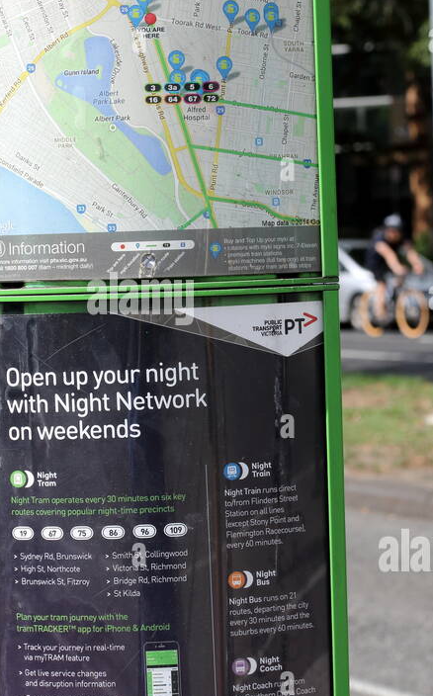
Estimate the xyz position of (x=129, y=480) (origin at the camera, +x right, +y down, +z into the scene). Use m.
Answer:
(-0.12, 0.18, 2.16)

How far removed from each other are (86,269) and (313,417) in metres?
0.38

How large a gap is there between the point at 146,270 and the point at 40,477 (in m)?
0.32

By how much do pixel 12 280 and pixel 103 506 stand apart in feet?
1.12

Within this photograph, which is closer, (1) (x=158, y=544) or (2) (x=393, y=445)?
(1) (x=158, y=544)

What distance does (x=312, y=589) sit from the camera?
226 cm

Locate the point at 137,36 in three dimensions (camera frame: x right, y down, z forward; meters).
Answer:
(-0.11, -0.43, 2.17)

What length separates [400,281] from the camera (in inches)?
1018

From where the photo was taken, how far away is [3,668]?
2221 millimetres

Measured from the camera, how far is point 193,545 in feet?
7.10

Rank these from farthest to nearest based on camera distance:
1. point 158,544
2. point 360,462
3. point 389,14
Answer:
1. point 389,14
2. point 360,462
3. point 158,544

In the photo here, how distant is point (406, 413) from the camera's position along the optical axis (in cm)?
1383

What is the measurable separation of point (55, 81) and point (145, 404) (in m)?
0.46

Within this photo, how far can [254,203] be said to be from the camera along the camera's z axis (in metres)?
2.22

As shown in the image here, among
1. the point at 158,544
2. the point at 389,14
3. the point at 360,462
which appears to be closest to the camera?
the point at 158,544

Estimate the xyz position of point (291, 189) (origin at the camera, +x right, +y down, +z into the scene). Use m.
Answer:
(0.11, -0.22, 2.25)

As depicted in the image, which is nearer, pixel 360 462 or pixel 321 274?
pixel 321 274

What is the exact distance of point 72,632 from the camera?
7.14ft

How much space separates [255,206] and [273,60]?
21 centimetres

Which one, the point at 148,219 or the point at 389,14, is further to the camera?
the point at 389,14

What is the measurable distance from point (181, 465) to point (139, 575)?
0.16 metres

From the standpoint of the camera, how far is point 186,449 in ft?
7.11

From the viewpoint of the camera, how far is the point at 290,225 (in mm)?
2249
